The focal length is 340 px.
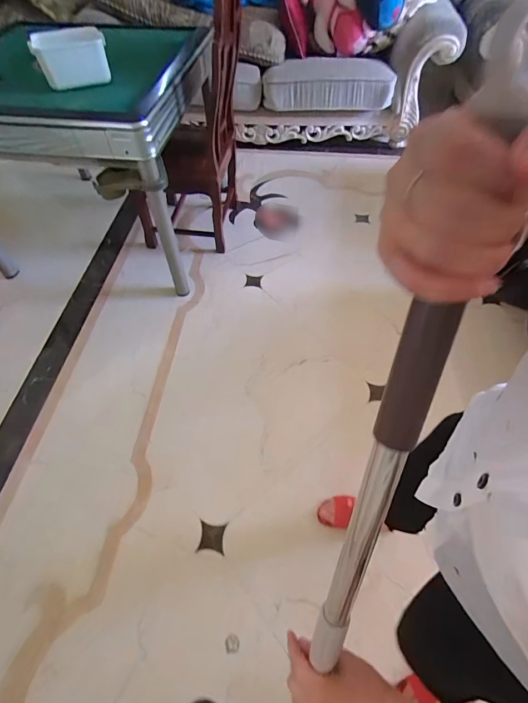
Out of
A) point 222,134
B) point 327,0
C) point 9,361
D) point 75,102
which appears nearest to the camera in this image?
point 75,102

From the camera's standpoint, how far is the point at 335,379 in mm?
1403

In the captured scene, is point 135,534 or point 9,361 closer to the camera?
point 135,534

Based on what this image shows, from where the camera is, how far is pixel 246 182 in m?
1.954

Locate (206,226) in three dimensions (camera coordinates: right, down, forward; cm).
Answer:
(-30.8, -66.5, 181.5)

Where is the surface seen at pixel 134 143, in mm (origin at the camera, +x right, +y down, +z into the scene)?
(-390, -627, 1024)

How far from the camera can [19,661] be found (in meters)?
0.895

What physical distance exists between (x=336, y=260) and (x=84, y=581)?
1765mm

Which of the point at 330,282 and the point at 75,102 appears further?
the point at 330,282

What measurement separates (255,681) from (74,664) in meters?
0.468

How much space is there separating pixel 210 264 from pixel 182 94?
71.3 centimetres

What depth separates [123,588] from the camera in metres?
0.951

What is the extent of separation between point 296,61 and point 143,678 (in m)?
2.633

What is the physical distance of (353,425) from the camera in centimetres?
127.0

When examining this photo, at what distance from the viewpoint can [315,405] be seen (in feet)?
4.277

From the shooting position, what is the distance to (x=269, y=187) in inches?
78.92

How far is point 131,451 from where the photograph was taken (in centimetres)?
114.5

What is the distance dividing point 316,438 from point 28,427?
1087 millimetres

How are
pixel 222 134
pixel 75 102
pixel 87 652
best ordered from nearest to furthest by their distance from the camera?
1. pixel 87 652
2. pixel 75 102
3. pixel 222 134

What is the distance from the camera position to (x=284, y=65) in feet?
6.001

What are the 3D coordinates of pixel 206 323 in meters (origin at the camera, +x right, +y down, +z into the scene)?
(-0.270, -0.132, 1.590)

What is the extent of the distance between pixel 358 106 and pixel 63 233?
1.793 m

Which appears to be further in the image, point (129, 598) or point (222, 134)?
point (222, 134)
